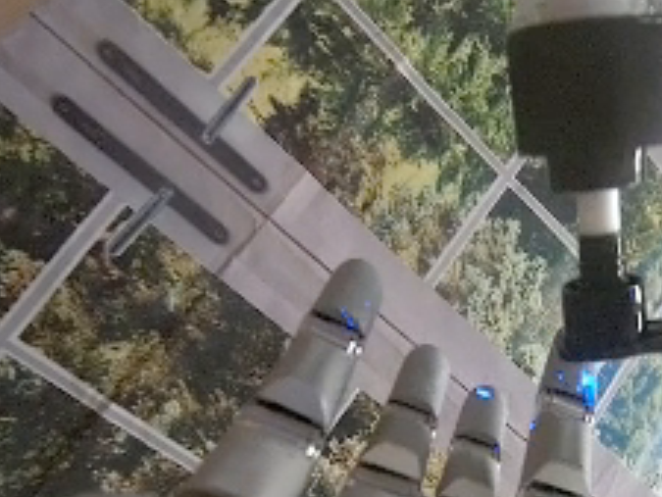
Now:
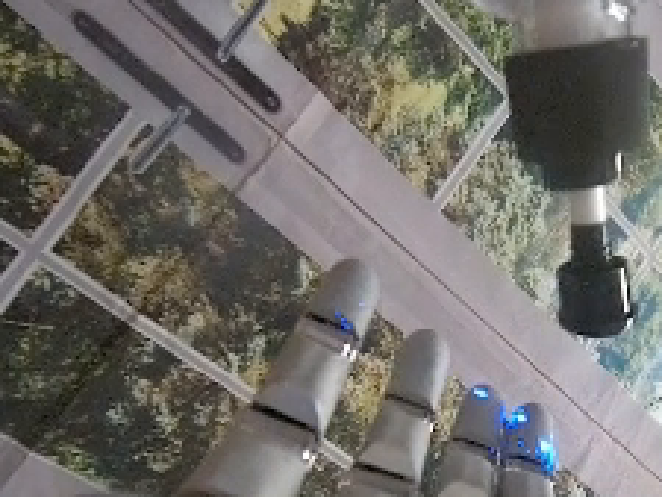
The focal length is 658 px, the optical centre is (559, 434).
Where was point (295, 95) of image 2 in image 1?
[282, 176]
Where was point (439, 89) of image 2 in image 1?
[431, 168]
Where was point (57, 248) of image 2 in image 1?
[24, 336]
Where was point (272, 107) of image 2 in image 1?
[258, 188]
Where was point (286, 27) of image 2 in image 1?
[275, 109]
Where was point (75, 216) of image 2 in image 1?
[45, 301]
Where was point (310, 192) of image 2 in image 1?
[297, 273]
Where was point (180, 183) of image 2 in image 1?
[160, 266]
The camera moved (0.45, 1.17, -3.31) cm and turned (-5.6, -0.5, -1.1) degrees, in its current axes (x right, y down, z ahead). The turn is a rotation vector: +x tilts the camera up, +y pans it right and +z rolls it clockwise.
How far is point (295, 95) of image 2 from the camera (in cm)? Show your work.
Same point in image 1: (282, 176)
Lens distortion: small, but non-square pixels can throw off triangulation
Estimated depth ~ 51.1 cm
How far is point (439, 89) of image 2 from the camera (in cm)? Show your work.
Same point in image 1: (431, 168)
Lens distortion: small, but non-square pixels can throw off triangulation
Estimated depth ~ 55.8 cm
